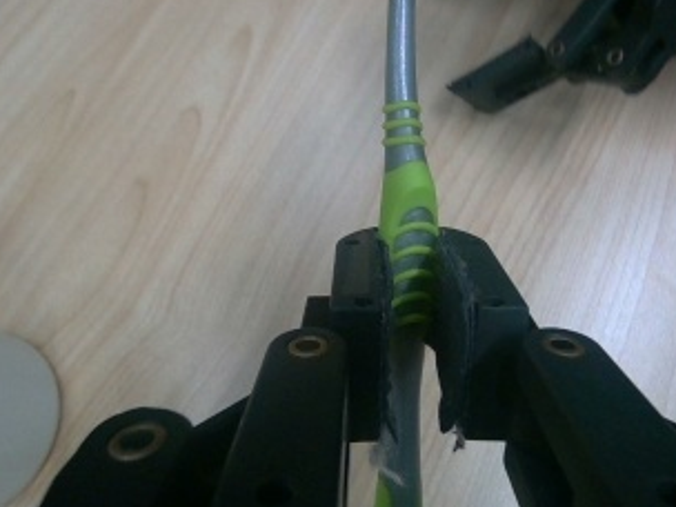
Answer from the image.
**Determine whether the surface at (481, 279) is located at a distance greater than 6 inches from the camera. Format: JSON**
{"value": false}

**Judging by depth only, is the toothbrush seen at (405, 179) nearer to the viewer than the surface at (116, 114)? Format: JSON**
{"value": true}

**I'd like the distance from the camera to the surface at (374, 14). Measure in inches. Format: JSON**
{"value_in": 9.3}

